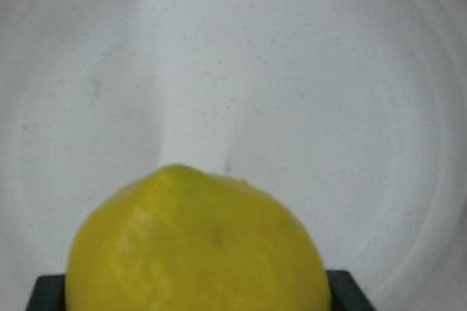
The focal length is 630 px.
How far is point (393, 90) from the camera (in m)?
0.205
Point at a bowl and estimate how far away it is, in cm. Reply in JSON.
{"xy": [264, 16], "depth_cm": 20.2}
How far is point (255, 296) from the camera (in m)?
0.124
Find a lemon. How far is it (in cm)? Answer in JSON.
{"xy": [198, 299], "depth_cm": 12.2}
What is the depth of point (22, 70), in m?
0.206
